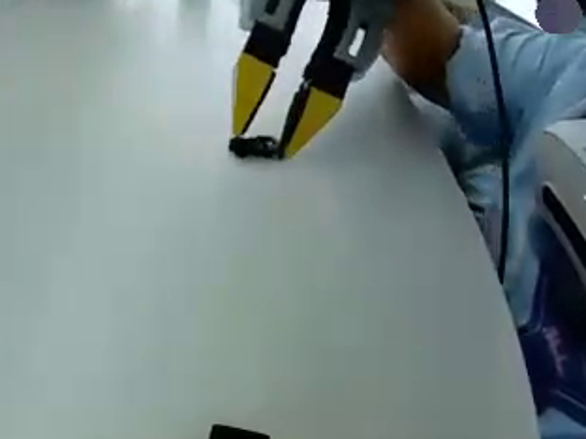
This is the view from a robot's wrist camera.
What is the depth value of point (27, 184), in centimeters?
Approximately 18.6 centimeters
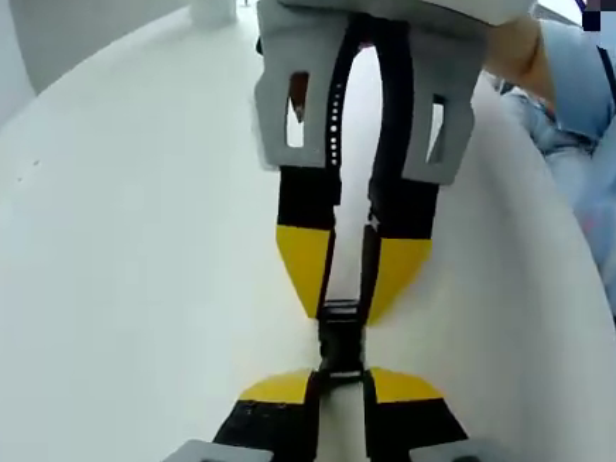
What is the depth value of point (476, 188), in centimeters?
Approximately 18.1 centimeters
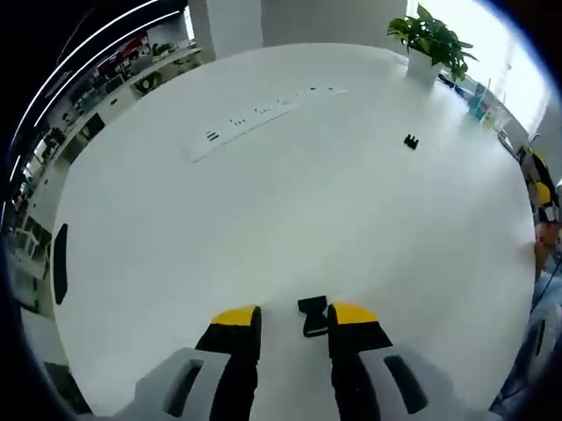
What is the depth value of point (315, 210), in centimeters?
Approximately 15.8 centimeters
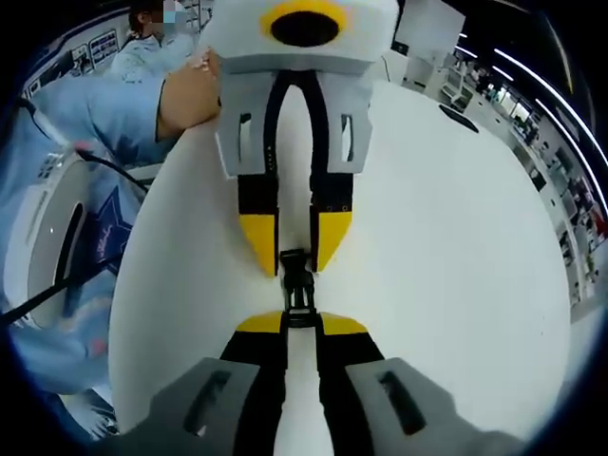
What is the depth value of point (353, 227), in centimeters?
Approximately 16.3 centimeters
